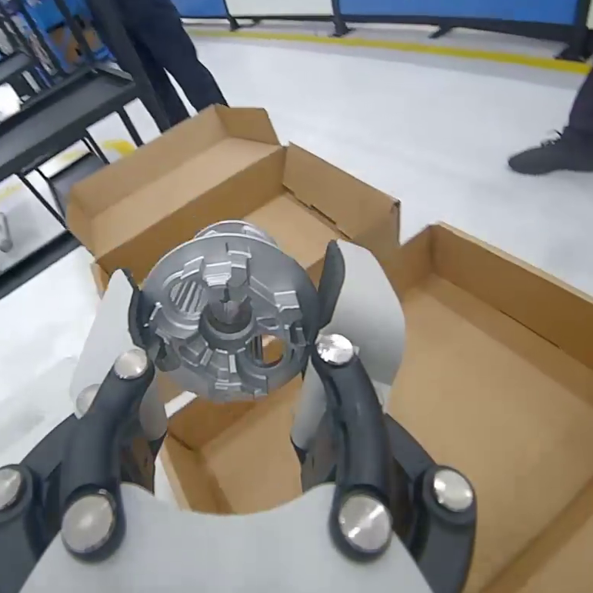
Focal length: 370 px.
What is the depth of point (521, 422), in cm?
26.6
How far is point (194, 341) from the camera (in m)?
0.114
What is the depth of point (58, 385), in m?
0.347
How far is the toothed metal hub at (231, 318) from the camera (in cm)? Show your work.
Actual size ~ 5.2 cm
Edge pixels: (184, 244), (276, 388)
Size in pixels = sqrt((276 - 184)**2 + (388 - 244)**2) = 171 px
Depth = focal length * actual size / size in pixels = 370 * 5.2 / 171 = 11.3 cm
